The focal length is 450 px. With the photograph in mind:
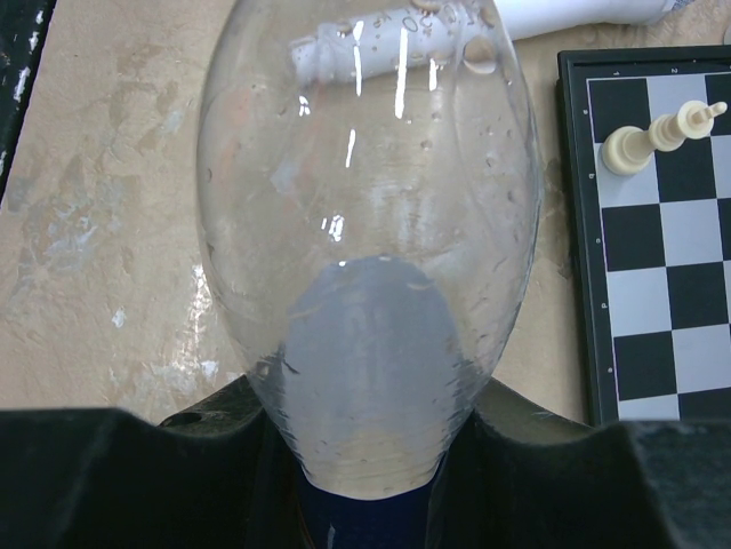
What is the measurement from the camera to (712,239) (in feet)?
0.820

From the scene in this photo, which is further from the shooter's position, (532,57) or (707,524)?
(532,57)

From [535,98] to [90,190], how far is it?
0.252 meters

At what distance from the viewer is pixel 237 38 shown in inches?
9.45

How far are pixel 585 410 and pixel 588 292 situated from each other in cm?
7.3

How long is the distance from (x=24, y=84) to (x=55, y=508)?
0.282 metres

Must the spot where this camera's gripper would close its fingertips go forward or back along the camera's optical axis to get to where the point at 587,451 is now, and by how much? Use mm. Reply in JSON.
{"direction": "back", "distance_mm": 117}

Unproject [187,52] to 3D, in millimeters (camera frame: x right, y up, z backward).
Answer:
(-101, 124, -241)

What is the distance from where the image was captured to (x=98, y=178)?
236 mm

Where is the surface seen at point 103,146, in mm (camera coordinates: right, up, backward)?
(-144, 71, -236)

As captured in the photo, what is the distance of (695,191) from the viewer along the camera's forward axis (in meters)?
0.249

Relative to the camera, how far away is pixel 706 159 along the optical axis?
250mm

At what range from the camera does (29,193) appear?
23.2cm

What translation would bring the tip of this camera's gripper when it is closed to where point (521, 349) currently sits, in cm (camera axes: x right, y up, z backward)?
(8.6, -2.1, -11.0)

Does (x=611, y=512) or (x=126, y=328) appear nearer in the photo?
(x=611, y=512)

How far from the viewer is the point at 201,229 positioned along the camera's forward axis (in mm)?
239

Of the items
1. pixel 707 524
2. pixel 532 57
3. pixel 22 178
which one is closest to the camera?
pixel 707 524

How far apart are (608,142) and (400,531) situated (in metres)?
0.233

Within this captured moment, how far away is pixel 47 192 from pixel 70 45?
0.259ft

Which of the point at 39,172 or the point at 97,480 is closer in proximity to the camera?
the point at 97,480

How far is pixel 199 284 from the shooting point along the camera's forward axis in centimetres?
24.1

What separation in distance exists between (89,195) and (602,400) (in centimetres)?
29.6

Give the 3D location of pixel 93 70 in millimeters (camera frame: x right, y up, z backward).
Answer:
(-150, 112, -236)

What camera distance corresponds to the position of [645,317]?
0.246 metres

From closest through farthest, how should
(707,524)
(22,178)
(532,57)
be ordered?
(707,524) < (22,178) < (532,57)

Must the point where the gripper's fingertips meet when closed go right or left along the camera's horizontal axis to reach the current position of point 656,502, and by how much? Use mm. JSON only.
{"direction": "right", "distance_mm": 20}

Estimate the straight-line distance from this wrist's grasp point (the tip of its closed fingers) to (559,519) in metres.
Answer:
0.121
